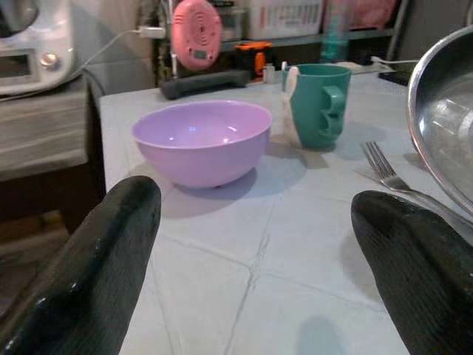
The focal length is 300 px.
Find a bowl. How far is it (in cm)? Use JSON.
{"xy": [202, 149], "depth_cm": 24.5}
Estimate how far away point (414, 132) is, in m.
0.172
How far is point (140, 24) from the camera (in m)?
0.813
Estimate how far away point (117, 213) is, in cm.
7.2
